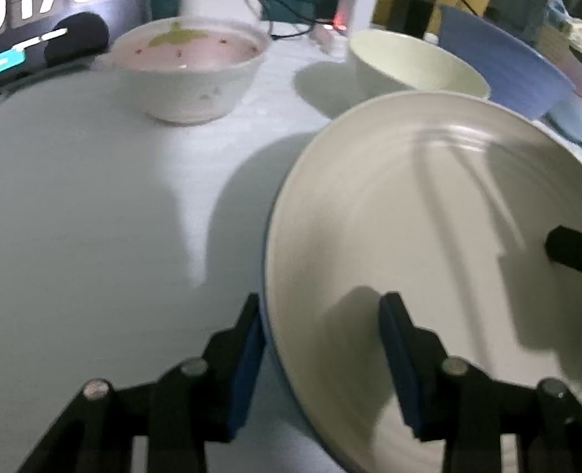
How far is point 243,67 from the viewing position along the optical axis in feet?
0.64

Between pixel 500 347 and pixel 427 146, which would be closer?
pixel 500 347

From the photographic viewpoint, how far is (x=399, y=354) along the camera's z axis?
91 mm

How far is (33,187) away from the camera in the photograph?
0.586 ft

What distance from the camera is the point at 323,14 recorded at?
0.40 metres

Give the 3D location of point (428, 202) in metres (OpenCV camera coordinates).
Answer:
(0.067, -0.016, 0.156)

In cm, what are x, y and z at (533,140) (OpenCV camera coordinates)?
(14.0, -5.4, 15.5)

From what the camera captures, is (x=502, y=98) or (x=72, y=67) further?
(x=72, y=67)

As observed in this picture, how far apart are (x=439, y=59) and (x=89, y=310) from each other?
324 mm

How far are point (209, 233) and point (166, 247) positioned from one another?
0.03 meters

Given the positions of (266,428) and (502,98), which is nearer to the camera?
(266,428)

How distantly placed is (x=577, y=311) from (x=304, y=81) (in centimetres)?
29.1

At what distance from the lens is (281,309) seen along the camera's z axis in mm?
106

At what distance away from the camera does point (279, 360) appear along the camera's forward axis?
3.64 inches

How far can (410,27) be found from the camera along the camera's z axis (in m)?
0.34

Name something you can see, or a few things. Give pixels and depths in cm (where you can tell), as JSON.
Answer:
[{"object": "tablet clock", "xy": [41, 27]}, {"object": "cream plate", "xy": [440, 238], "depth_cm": 14.8}, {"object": "speckled pink bowl", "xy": [188, 69]}]

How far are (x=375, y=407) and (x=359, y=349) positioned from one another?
23 mm

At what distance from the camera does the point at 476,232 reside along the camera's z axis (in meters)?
0.15
